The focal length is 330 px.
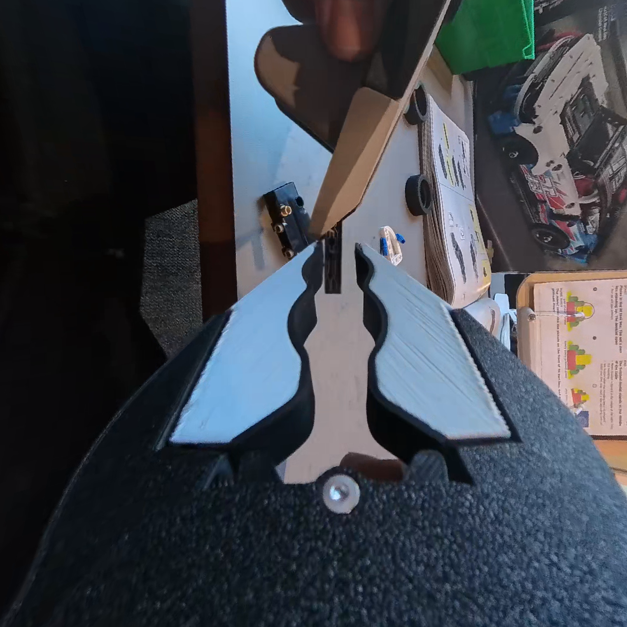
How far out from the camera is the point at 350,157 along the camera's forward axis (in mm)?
118

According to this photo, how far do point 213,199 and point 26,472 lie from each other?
16.7 cm

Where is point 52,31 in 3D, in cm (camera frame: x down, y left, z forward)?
(-15.5, 14.0, 17.9)

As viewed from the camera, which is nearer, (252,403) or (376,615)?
(376,615)

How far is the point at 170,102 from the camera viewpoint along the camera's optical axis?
0.244m

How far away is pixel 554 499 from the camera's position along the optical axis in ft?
0.179

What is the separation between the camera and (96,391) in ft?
0.713

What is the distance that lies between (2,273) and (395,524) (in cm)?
21.4

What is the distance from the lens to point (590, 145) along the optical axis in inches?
16.61

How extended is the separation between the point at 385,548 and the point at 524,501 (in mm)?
25

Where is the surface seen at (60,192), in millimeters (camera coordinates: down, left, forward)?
(-70, 140, 194)

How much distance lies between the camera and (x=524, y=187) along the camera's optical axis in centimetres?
48.2

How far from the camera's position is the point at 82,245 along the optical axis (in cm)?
20.9

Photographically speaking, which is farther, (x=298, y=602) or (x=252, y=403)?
(x=252, y=403)

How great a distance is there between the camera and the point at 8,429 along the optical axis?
184mm

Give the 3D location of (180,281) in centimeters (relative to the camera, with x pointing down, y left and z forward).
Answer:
(-9.0, 32.8, 86.9)

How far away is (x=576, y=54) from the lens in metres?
0.417

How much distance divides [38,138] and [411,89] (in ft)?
0.639

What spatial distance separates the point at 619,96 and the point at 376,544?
636 millimetres

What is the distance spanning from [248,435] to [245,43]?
0.657 feet
